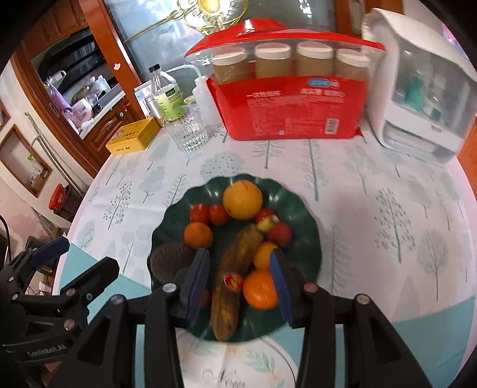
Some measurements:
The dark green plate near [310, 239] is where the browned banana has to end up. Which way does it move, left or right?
right
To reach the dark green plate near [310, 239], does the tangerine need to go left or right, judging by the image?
right
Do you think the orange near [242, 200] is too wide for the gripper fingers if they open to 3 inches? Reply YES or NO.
NO
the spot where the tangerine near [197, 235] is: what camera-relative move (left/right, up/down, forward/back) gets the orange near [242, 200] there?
left by 2.3 inches, down by 1.8 inches, back by 0.1 inches
